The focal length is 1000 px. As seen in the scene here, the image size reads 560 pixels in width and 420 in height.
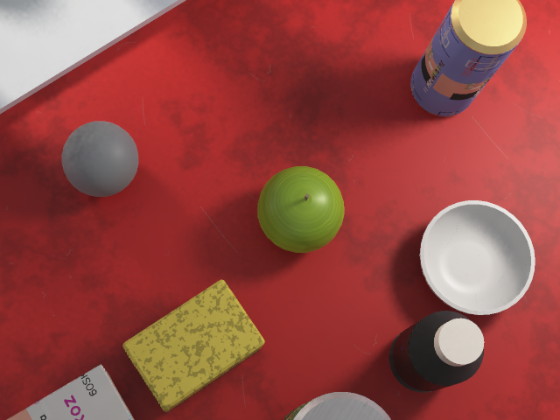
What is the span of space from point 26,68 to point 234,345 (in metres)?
0.273

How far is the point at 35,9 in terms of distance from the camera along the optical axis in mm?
793

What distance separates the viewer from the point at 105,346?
2.433 feet

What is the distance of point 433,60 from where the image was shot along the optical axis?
74.3 centimetres

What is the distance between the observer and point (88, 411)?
66.2cm

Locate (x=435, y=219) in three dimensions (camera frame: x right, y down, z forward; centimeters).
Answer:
(11.8, 0.7, 76.3)

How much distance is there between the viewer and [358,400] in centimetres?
64.0

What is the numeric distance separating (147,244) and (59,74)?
0.500 feet

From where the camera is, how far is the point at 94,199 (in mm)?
768

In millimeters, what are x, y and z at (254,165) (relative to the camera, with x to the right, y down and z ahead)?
(-20, -35, 787)

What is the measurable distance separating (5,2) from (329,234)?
31.8 centimetres

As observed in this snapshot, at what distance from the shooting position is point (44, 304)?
745 mm

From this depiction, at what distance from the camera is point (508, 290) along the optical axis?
0.769 metres

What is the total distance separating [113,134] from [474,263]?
11.55 inches

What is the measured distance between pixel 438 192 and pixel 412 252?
54mm

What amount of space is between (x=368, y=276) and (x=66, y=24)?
1.016ft

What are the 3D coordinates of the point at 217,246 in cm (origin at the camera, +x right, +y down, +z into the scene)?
(-4.8, 2.8, 76.8)

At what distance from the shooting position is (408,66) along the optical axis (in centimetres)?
82.1
